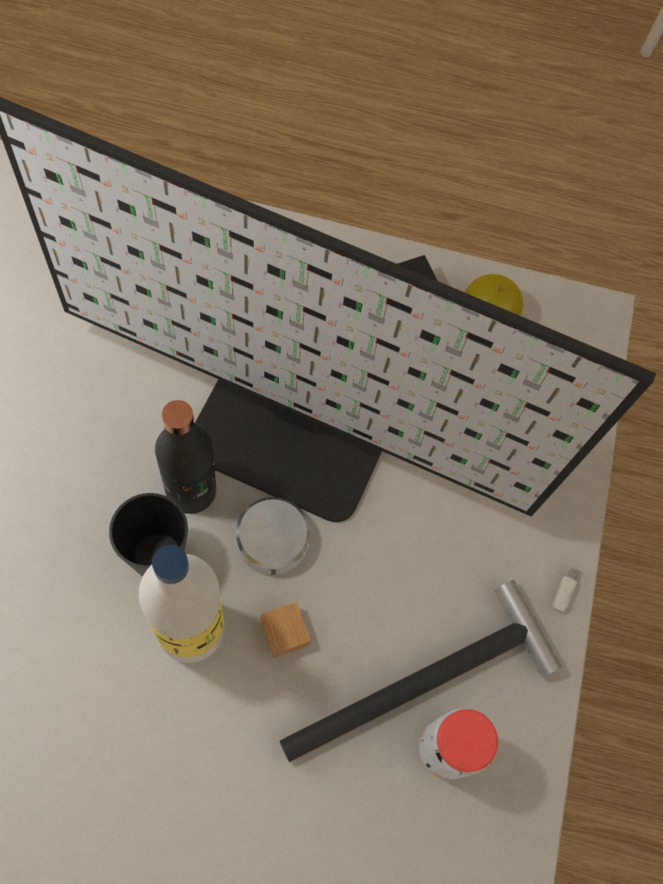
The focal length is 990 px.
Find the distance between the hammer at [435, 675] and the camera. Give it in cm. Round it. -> 109 cm
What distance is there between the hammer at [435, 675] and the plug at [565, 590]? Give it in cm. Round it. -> 19 cm
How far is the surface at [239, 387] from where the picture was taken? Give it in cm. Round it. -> 114 cm
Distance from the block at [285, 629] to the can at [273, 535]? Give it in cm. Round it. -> 11 cm
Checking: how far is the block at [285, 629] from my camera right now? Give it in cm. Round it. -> 109 cm
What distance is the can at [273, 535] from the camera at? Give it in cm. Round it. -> 112 cm
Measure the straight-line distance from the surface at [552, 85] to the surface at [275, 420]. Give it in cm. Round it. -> 154 cm
